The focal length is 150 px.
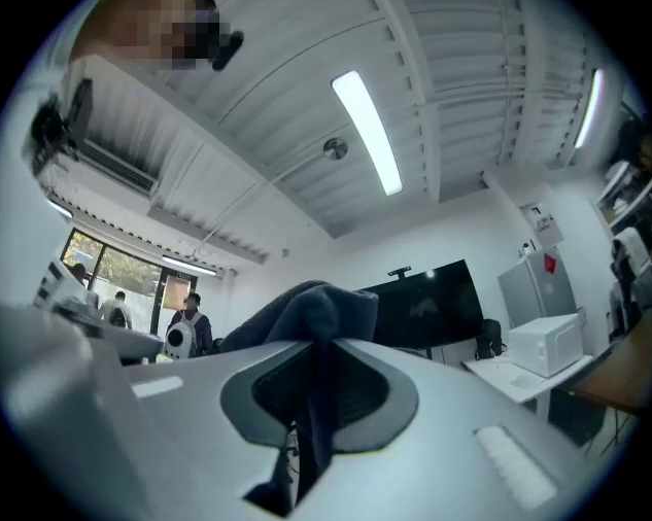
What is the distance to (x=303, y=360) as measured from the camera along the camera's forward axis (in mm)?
87

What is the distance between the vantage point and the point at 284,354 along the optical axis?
7.6 cm

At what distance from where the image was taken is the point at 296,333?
0.100m

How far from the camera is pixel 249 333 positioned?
0.105 metres

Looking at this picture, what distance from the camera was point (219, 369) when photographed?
53mm

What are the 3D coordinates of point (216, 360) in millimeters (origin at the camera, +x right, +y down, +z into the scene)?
(-53, 49, 59)

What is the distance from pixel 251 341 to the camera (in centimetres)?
10.4

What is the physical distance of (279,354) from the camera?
0.075 metres

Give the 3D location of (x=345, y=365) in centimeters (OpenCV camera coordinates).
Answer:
(1.2, 6.4, 8.5)

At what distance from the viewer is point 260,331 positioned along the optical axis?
0.347 feet

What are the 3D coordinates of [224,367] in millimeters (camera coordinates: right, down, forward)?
(-46, 49, 55)

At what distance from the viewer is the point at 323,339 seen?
0.328ft
